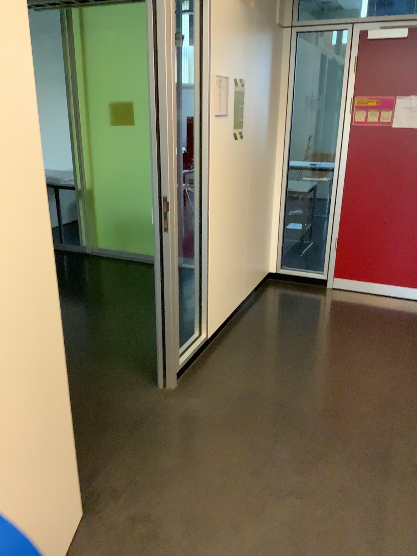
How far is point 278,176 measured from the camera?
4066 mm

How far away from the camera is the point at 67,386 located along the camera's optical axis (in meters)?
2.61

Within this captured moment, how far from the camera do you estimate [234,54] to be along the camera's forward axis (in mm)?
2932

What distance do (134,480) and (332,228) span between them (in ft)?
9.26

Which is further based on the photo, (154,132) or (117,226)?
(117,226)

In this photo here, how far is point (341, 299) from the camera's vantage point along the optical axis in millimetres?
3939

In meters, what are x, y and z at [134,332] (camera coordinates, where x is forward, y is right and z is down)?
(3.35, -0.53, 0.44)

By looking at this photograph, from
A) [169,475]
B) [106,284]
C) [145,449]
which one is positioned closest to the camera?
[169,475]

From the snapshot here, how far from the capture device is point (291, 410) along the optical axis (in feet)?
8.13

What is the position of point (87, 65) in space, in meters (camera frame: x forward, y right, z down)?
(4.54, -1.19, -2.04)

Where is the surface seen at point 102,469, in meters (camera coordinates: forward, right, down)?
(2.05, -0.47, 0.88)

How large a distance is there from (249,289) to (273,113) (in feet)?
4.94

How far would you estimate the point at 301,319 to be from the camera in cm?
356

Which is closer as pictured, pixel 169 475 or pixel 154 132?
pixel 169 475

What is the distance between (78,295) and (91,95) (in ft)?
6.75

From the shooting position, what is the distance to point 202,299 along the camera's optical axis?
3018mm

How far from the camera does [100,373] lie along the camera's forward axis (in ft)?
9.27

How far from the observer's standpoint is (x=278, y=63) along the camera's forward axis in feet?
12.4

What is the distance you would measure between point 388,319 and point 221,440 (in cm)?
194

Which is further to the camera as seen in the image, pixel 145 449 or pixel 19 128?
pixel 145 449

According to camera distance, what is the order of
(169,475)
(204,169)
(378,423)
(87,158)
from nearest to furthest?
(169,475)
(378,423)
(204,169)
(87,158)

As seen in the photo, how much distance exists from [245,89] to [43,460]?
2615mm

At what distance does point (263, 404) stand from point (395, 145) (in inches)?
93.1
